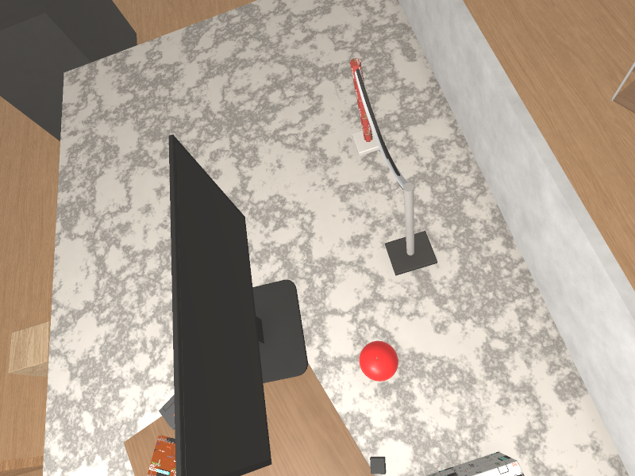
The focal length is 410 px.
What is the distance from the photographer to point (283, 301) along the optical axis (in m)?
0.95

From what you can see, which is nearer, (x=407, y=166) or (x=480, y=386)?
(x=480, y=386)

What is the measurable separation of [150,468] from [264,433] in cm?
30.3

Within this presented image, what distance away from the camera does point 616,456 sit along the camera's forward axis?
0.72 metres

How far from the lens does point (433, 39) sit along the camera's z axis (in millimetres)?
1034

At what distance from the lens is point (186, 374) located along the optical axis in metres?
0.54

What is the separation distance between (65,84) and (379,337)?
1.39 m

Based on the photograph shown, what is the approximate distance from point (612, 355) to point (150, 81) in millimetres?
1423

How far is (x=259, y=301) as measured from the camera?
3.162 feet

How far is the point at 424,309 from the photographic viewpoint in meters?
0.89

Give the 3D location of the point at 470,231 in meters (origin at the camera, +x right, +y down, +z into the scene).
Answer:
(0.346, -0.015, 0.932)

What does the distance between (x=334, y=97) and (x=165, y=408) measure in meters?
0.88

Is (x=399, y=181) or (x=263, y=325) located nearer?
(x=399, y=181)

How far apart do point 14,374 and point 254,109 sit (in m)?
1.93

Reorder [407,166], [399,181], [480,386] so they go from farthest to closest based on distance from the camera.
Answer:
[407,166], [480,386], [399,181]

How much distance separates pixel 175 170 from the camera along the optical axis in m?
0.67

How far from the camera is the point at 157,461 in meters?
0.87

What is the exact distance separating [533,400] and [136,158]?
46.89 inches

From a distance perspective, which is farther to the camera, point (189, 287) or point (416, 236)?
point (416, 236)

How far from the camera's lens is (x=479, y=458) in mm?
751

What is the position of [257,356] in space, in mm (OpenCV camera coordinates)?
(-121, 239, 828)

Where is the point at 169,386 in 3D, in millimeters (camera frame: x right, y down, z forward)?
(-340, 342, 944)

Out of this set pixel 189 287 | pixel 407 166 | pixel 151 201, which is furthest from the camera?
pixel 151 201
